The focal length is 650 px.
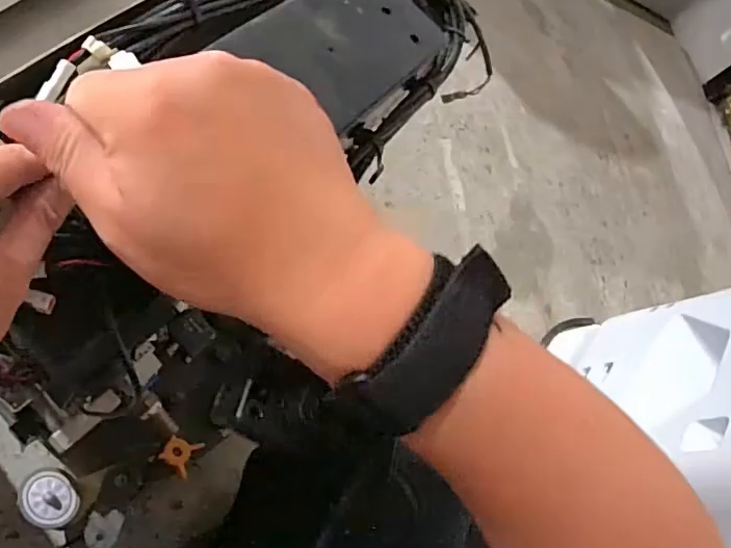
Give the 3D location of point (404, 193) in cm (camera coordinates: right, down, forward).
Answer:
(7.4, -14.2, 115.4)

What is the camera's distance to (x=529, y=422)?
0.626ft

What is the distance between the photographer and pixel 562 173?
4.732 feet

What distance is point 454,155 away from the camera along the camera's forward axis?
1.26 meters

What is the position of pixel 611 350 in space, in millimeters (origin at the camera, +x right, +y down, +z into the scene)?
(411, 115, 997)

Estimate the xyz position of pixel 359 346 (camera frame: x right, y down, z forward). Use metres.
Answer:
(-0.001, 0.021, 0.187)

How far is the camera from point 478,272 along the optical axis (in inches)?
7.79

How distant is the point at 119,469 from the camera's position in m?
0.72

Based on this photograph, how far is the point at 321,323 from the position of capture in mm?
185

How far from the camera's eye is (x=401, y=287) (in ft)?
0.63

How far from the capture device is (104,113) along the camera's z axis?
176 mm

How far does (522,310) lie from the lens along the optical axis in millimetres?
1221

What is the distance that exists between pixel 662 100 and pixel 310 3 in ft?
6.41
